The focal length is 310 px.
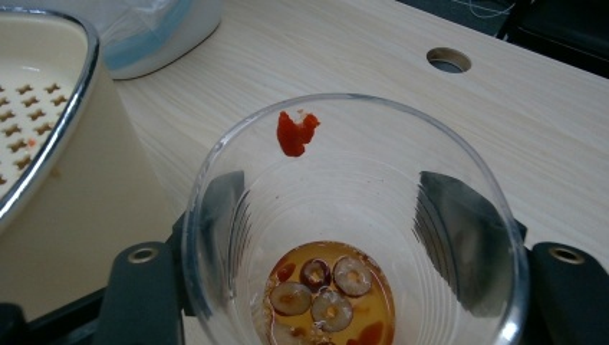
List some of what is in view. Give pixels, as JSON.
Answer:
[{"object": "clear plastic cup", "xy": [355, 232]}]

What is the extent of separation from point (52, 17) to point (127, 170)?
0.076 meters

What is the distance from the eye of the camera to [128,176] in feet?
0.478

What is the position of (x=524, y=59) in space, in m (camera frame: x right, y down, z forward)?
(0.255, -0.130, 0.358)

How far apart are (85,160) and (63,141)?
0.015 m

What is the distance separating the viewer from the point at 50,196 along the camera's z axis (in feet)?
0.318

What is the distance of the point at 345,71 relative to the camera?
0.335 metres

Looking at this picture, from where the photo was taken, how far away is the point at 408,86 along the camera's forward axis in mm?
322

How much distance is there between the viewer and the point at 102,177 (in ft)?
0.407

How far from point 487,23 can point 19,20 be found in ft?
6.329

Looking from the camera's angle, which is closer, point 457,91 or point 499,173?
point 499,173

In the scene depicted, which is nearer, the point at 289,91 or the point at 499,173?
the point at 499,173

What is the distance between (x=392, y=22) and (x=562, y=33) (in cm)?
71.1

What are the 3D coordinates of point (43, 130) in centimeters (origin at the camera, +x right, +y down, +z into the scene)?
(-11.4, -1.8, 13.6)

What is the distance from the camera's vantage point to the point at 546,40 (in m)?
0.825

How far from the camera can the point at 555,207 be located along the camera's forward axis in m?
0.240

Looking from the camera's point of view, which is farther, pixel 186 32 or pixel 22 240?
pixel 186 32

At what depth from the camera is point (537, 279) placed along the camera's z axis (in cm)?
6.1
